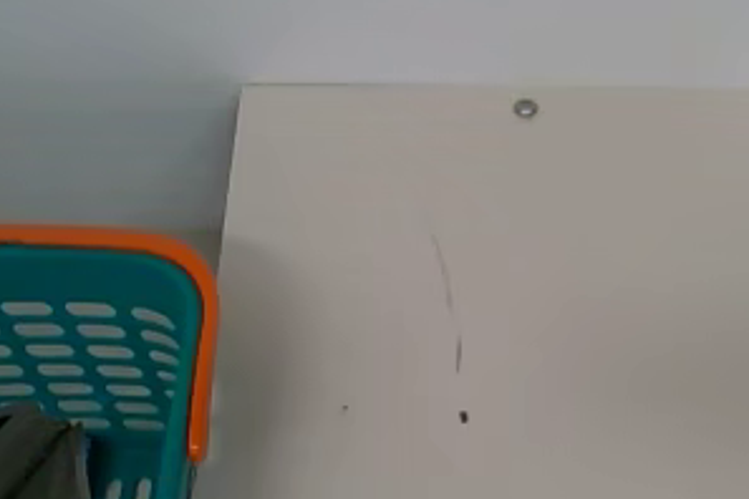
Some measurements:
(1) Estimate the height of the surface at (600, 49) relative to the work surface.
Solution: 2.8 centimeters
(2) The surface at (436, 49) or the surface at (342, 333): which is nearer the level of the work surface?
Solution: The surface at (342, 333)
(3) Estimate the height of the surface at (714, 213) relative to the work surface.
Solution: 0.0 centimeters
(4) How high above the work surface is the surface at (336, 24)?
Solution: 4.4 centimeters
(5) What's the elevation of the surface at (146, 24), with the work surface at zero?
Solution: 4.3 centimeters
